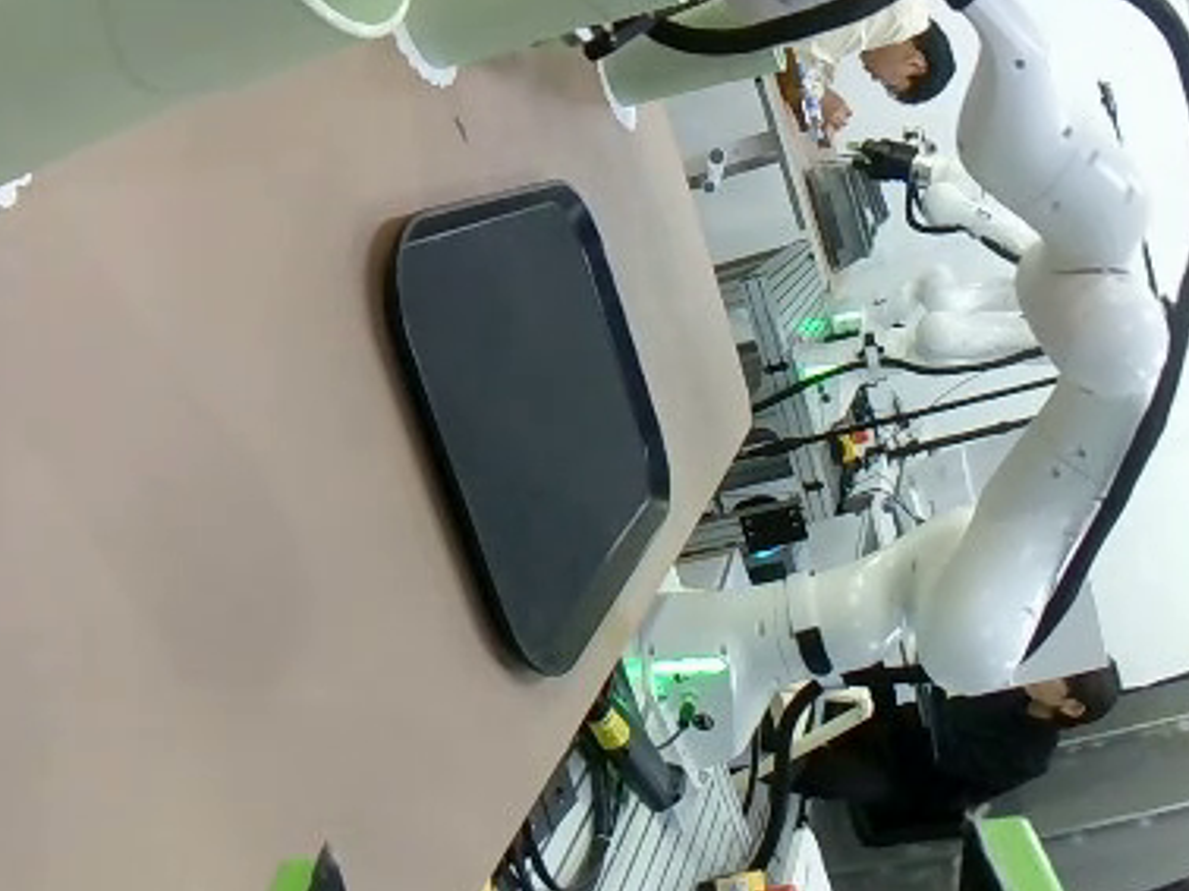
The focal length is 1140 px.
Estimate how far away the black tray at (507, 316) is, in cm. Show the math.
True span: about 26.5 cm
Edge pixels: (468, 202), (601, 616)
Span in the image = sqrt((601 - 468)^2 + (616 - 202)^2) = 435 px
Distance from the camera = focal length * true span / span in the image = 1140 * 26.5 / 435 = 69.4 cm
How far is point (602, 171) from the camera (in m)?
0.929
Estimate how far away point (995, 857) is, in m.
0.126
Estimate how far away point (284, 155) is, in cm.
48.6
